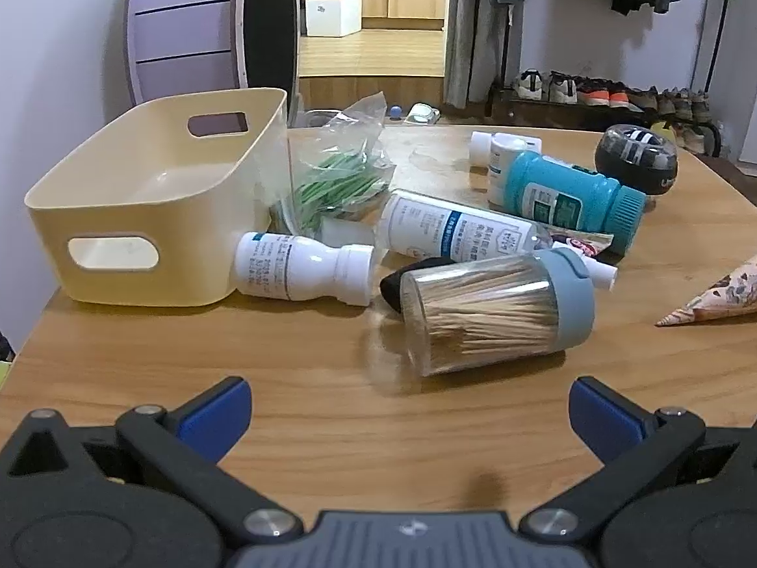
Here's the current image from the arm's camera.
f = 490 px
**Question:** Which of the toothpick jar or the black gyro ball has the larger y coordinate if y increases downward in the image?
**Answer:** the toothpick jar

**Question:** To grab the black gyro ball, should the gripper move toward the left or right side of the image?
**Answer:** right

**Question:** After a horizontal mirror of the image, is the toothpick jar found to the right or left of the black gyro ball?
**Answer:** right

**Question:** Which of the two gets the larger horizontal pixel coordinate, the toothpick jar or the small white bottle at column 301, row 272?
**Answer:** the toothpick jar

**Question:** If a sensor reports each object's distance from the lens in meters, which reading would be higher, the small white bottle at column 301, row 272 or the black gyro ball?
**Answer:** the black gyro ball

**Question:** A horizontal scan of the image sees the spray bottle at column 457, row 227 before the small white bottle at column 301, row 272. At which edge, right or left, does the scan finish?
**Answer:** left

